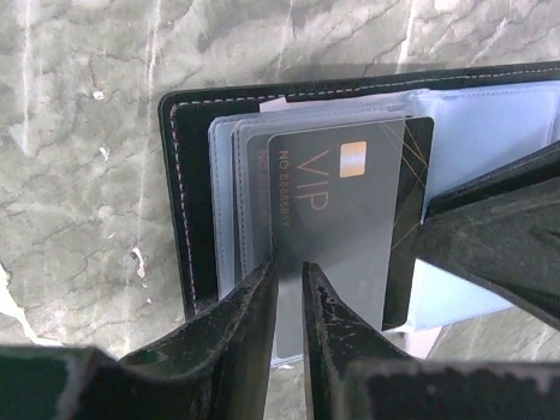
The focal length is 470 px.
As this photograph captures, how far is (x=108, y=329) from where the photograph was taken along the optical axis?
150mm

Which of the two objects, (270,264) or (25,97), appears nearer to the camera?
(25,97)

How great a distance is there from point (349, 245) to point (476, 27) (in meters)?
0.09

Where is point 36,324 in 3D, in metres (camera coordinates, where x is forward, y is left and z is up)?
(0.141, 0.071, -0.034)

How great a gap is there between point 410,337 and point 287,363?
0.06 metres

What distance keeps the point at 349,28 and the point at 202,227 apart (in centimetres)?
7.4

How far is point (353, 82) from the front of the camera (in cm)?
14.1

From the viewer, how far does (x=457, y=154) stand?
0.526 feet

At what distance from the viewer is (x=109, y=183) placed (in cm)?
13.3

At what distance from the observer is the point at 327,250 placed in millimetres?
154

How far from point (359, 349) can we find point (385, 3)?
10.7 cm

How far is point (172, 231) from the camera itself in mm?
145

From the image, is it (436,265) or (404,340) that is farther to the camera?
(404,340)

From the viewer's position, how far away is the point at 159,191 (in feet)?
0.46

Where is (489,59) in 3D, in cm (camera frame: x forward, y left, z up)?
(16.2, -7.4, 5.3)

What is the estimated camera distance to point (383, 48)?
14.6cm

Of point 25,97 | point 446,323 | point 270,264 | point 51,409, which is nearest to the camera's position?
point 51,409

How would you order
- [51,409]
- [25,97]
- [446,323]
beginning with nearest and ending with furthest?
[51,409]
[25,97]
[446,323]

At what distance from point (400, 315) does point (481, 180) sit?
0.06 metres

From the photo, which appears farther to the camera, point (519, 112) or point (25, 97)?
point (519, 112)

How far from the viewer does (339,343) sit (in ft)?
0.28

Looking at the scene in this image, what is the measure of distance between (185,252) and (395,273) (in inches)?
2.99

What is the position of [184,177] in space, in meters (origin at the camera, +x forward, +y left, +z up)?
(0.132, 0.026, 0.009)
